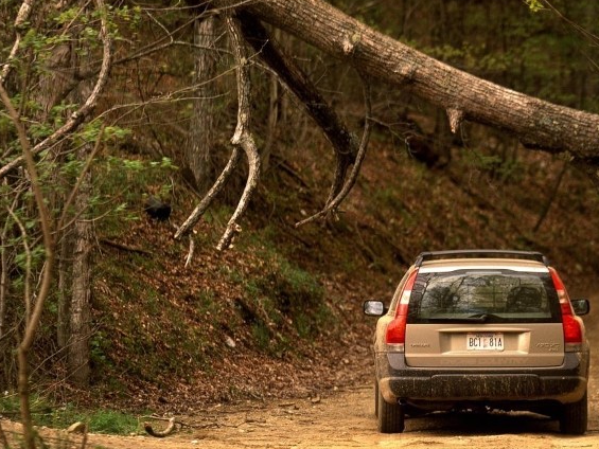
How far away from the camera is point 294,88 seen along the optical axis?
27.1m

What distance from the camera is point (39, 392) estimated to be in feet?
72.1

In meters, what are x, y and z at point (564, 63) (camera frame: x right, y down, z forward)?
(6.83, -4.17, 51.62)

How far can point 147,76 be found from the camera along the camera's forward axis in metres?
29.2

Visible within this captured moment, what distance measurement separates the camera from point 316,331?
119 feet

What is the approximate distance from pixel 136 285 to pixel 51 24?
845 cm

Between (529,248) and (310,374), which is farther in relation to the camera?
(529,248)

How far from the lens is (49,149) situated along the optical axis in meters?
19.1

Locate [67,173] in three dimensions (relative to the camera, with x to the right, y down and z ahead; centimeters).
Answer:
(-215, -48, 1870)

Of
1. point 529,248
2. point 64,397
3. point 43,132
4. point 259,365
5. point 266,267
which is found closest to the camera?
point 43,132

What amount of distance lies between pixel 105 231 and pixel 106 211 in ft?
22.9

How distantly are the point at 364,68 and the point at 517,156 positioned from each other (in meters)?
46.2

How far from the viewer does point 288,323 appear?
35368mm

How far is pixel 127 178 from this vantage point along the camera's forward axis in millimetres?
23357

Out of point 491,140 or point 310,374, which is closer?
point 310,374

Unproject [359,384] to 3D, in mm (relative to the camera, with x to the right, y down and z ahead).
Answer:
(938, 2493, 31192)

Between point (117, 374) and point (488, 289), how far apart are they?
655 centimetres

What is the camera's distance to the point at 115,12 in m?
19.0

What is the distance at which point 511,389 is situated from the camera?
1981 centimetres

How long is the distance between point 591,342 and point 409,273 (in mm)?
19509

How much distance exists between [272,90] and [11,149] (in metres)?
20.4

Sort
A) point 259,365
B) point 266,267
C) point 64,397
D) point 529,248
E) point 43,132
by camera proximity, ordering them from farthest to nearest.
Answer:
point 529,248
point 266,267
point 259,365
point 64,397
point 43,132
